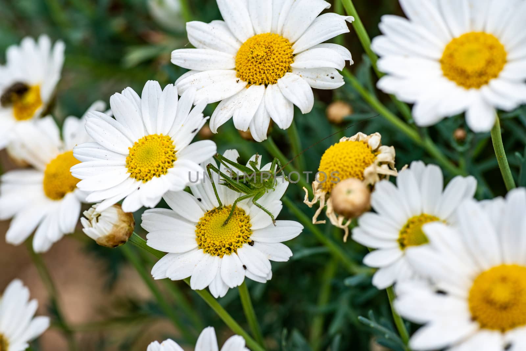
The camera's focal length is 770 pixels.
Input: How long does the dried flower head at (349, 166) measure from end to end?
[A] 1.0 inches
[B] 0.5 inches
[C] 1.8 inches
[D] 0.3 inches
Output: A
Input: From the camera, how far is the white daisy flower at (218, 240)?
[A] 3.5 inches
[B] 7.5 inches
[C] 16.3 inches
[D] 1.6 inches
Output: B
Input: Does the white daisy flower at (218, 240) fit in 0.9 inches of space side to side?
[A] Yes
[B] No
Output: B
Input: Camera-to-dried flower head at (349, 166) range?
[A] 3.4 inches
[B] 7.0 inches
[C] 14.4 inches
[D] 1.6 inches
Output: B
